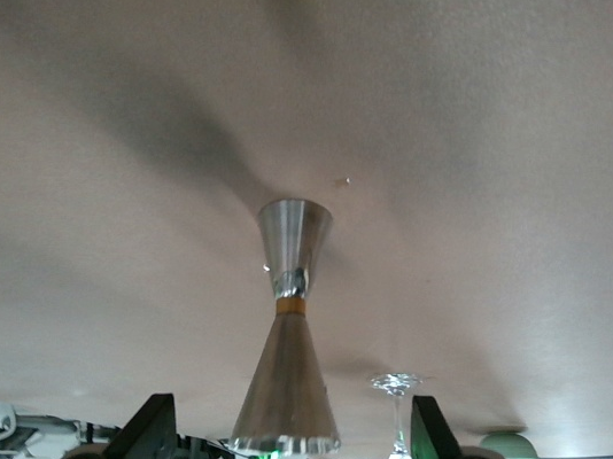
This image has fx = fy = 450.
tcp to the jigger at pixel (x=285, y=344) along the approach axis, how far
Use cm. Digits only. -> 3.6
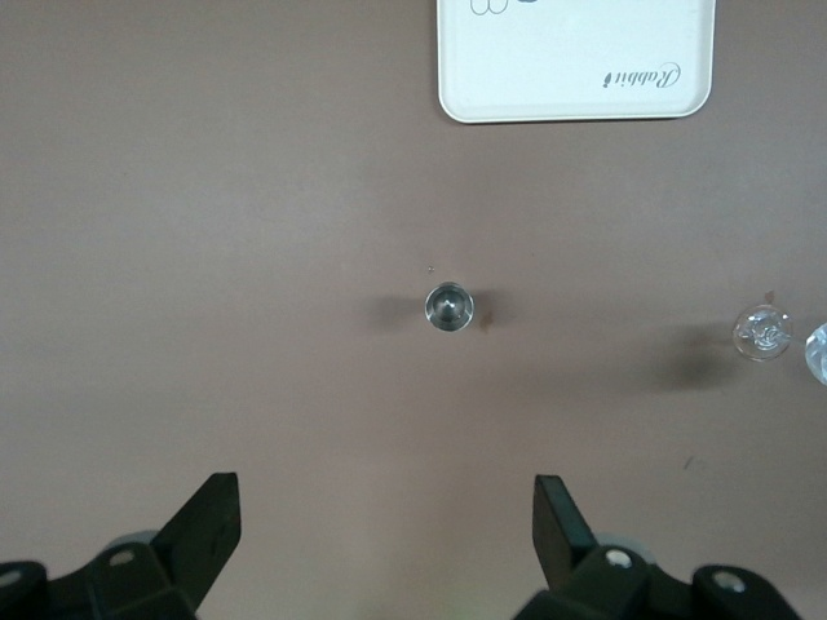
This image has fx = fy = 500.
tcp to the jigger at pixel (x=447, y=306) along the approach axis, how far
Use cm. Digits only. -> 40.9
